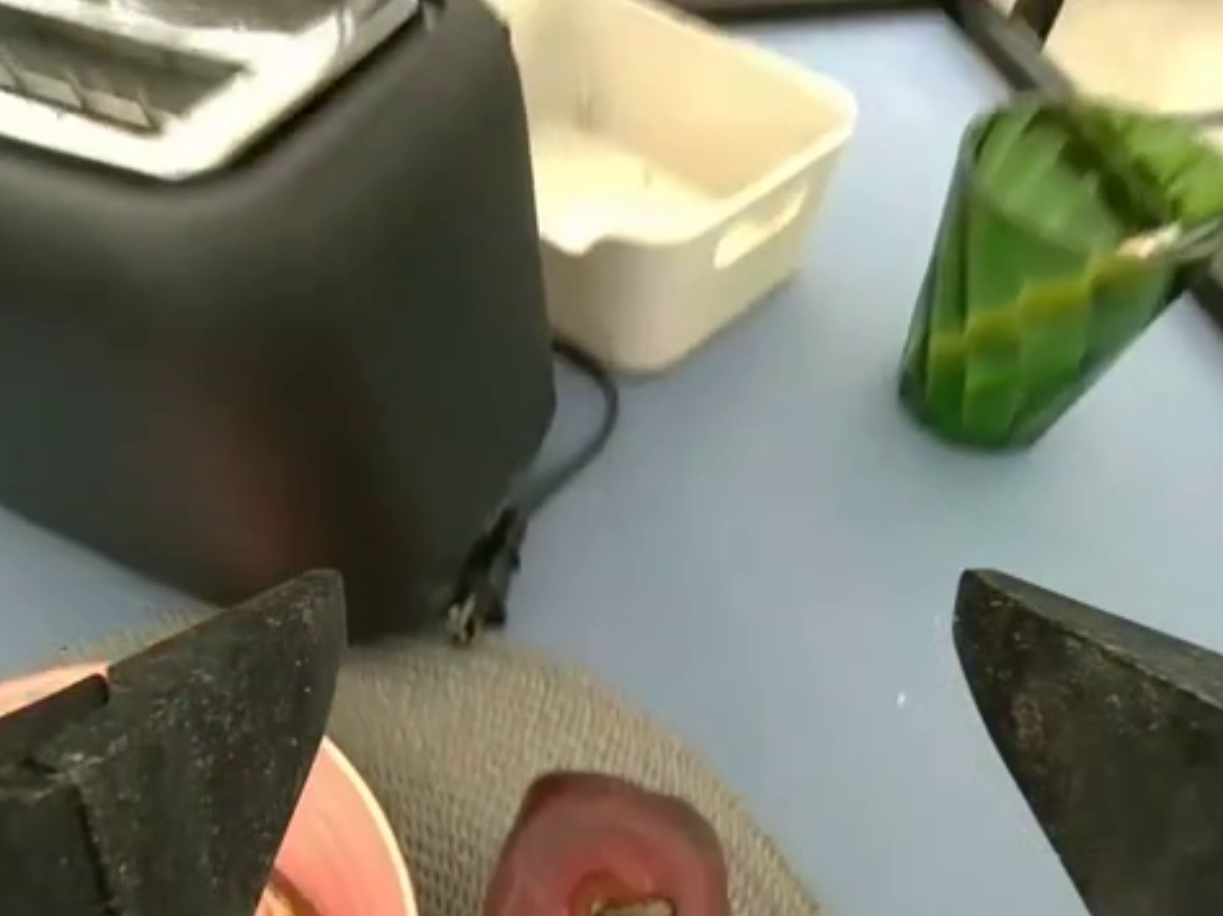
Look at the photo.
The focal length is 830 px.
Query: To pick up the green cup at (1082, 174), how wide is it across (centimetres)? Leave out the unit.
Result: 8.3
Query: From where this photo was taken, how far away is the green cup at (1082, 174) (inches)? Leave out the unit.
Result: 11.7
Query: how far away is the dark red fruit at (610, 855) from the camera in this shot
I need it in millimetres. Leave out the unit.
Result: 184
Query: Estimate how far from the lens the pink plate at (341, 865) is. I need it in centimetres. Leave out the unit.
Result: 23.4
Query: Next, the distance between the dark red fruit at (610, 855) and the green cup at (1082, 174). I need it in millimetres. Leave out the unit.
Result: 284
